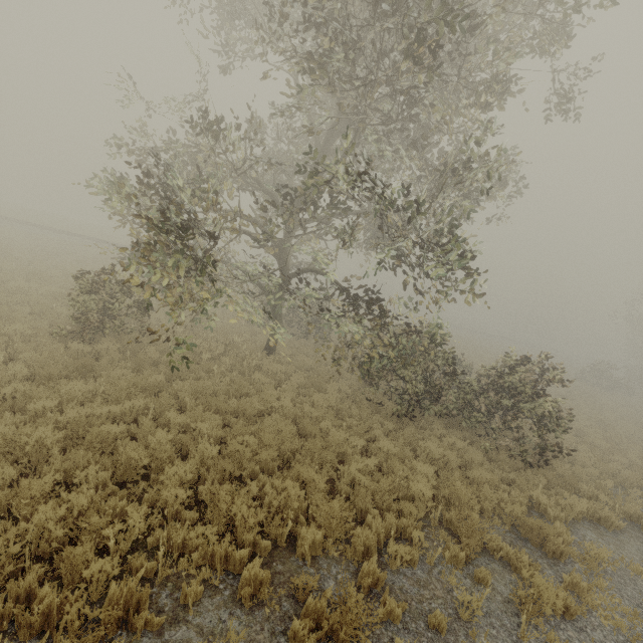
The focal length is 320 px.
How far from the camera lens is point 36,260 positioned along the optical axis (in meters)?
19.0

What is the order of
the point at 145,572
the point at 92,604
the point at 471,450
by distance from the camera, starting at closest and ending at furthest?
the point at 92,604 → the point at 145,572 → the point at 471,450

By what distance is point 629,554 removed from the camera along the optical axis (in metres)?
7.71

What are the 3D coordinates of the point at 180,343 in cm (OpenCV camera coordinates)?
(-323, 49, 736)

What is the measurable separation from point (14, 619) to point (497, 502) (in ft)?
30.4

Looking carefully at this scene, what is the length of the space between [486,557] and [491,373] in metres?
6.90

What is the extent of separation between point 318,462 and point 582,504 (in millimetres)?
6782

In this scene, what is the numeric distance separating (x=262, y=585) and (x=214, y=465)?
9.74 ft

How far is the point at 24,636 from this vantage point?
11.1ft

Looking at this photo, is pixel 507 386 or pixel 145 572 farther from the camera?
pixel 507 386

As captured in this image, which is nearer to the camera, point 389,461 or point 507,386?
point 389,461

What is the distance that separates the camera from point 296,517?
239 inches

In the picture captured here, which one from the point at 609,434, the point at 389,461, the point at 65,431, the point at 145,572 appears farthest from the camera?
the point at 609,434

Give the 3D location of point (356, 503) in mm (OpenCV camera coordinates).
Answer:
(711, 3742, 6598)

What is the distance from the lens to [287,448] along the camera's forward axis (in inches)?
308

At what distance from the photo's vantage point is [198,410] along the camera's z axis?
7.94 metres

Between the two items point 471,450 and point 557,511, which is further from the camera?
point 471,450

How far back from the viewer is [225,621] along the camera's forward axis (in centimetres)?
405

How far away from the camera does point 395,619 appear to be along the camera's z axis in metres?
4.58

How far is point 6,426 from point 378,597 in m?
7.00

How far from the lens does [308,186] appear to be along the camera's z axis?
701 centimetres

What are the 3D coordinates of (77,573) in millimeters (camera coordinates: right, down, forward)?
(-3082, 3183, 4066)
